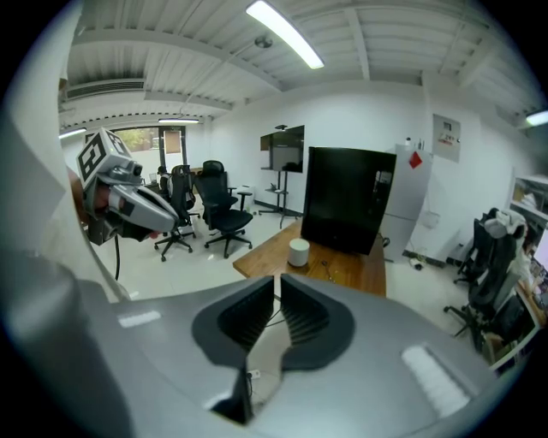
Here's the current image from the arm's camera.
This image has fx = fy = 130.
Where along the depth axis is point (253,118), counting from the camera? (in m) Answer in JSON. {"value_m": 2.769}
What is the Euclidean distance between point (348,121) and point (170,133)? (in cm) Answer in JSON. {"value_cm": 551.1}
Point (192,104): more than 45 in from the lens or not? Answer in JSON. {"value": true}
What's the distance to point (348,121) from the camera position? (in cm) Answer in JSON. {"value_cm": 162.1}
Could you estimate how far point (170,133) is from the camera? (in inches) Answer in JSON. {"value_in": 136.1}
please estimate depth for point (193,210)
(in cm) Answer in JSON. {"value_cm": 280.4}
